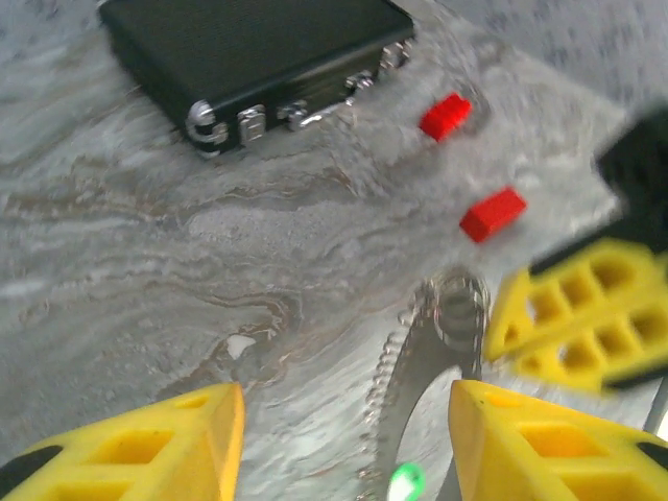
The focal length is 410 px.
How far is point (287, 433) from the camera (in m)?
0.299
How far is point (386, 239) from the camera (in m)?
0.398
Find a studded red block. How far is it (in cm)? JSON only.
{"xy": [451, 112], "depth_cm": 47.4}
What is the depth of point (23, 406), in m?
0.284
